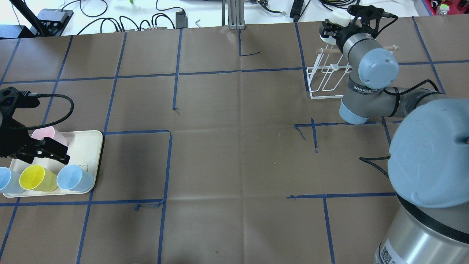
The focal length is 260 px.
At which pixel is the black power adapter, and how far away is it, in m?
(181, 21), 1.193 m
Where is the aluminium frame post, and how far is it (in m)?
(235, 8), 0.975 m
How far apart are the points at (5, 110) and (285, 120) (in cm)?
73.2
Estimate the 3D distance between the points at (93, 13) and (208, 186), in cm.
109.9
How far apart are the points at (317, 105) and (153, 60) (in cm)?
66.2
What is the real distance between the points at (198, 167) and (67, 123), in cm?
52.7
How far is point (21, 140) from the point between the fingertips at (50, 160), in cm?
12.6
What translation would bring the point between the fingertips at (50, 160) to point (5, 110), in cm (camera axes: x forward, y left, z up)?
-13.7, -1.7, 10.7
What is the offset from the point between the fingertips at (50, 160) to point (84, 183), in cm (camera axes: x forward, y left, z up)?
16.2, 1.3, -8.8
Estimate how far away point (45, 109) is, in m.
0.97
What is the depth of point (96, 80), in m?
1.00
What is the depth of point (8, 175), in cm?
78.6
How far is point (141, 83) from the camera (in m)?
0.99
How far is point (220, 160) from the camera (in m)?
0.84
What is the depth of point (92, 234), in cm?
76.8
